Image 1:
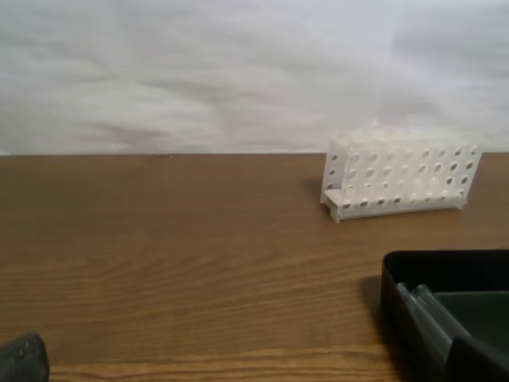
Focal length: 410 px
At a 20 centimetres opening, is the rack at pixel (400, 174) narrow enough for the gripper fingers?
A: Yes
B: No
A

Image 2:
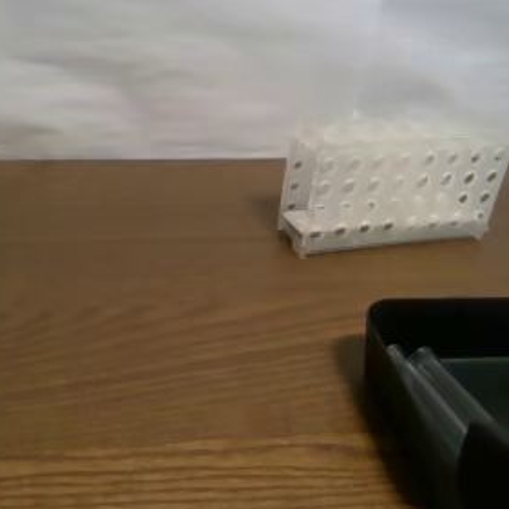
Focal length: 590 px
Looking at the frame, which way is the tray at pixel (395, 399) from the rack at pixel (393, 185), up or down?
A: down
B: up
A

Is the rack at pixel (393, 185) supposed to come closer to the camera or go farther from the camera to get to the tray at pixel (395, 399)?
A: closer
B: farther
A

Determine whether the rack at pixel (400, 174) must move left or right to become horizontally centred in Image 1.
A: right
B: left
B

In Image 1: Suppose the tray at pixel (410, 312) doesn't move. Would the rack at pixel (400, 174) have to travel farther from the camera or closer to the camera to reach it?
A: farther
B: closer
B

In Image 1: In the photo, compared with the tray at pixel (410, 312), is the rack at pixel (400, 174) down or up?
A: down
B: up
B

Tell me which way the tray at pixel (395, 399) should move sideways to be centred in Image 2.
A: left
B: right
A

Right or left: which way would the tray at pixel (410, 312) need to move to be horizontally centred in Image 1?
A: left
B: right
A

